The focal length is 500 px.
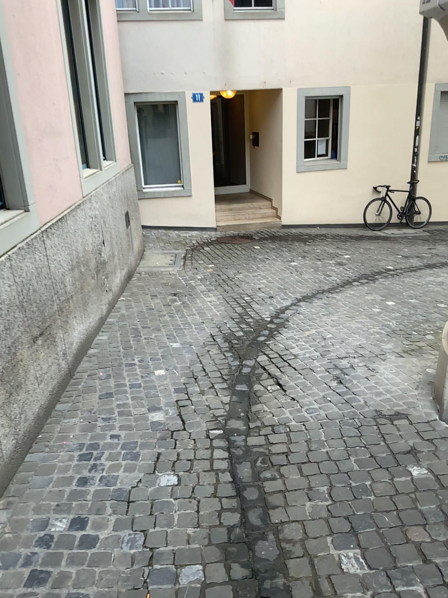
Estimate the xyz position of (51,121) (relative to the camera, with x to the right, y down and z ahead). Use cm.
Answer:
(-129, -129, 374)

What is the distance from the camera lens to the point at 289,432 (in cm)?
298

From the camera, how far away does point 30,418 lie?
2.74 meters

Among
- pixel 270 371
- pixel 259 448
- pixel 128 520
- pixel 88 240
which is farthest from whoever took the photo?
pixel 88 240

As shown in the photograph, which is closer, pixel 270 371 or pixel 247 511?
pixel 247 511

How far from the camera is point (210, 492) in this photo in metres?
2.47

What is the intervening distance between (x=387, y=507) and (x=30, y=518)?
164cm

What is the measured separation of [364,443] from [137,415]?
4.64 ft

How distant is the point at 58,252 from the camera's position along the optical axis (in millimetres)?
3590

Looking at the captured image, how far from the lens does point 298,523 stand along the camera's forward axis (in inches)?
87.6

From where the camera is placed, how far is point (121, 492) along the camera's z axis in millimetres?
2467

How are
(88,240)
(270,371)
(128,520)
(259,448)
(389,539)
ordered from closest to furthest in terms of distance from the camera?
(389,539), (128,520), (259,448), (270,371), (88,240)

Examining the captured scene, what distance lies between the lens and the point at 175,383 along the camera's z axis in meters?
3.70

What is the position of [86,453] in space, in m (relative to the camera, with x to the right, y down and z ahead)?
(-0.77, 0.90, 2.80)

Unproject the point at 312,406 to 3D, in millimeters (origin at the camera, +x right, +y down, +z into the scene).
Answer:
(589, 748, 3260)

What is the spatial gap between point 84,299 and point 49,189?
1.03 meters

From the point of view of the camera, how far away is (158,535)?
7.17 ft

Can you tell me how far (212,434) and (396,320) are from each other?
264 centimetres

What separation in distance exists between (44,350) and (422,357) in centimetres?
288

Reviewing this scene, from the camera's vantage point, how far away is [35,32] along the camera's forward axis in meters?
3.51

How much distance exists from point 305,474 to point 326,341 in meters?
1.96

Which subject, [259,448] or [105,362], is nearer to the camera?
[259,448]
